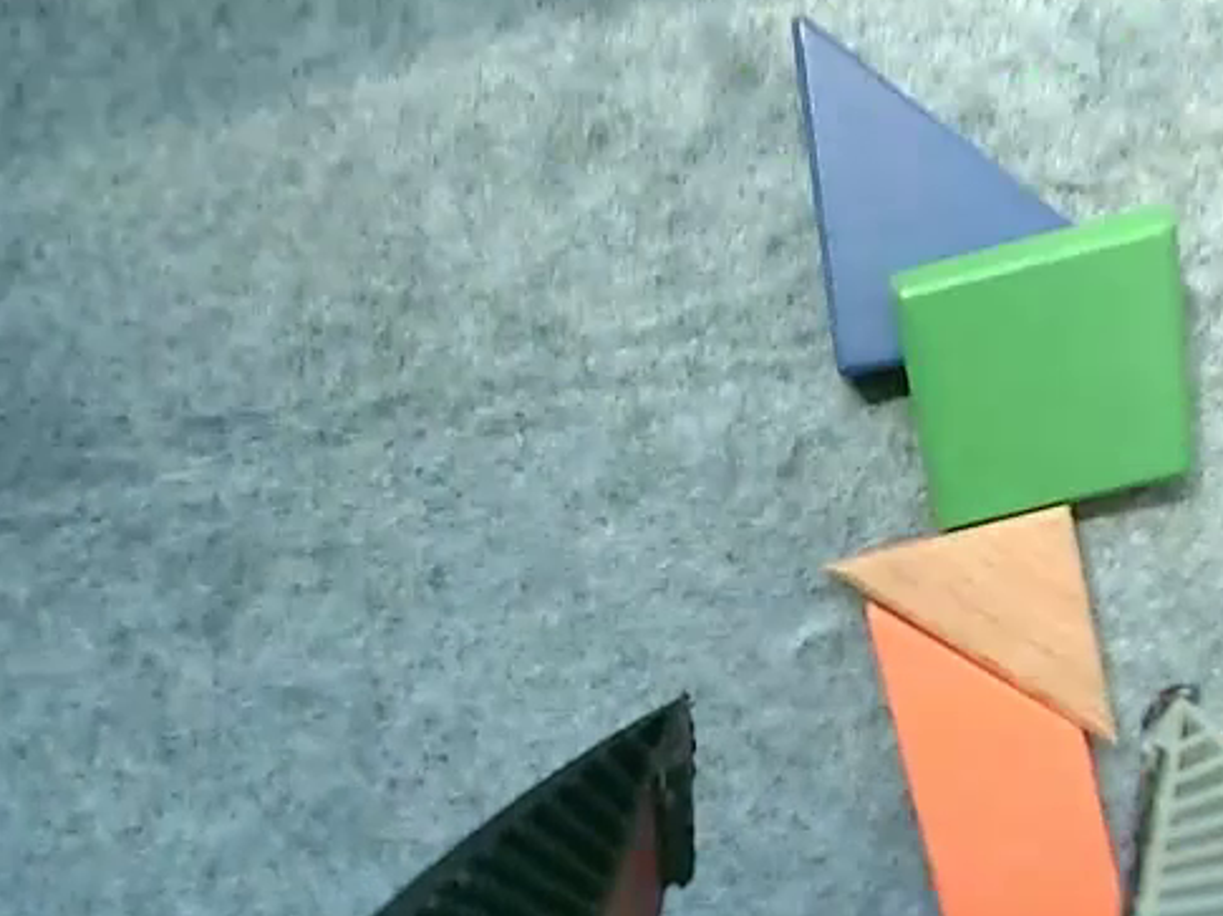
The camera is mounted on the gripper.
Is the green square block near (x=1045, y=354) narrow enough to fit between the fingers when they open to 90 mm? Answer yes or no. Yes.
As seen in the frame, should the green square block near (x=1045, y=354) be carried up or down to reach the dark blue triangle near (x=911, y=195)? up
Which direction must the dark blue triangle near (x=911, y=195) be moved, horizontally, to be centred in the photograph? left
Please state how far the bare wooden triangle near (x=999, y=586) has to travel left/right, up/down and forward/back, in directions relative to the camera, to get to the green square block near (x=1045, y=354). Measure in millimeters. right: 4, up: 30, back: 10
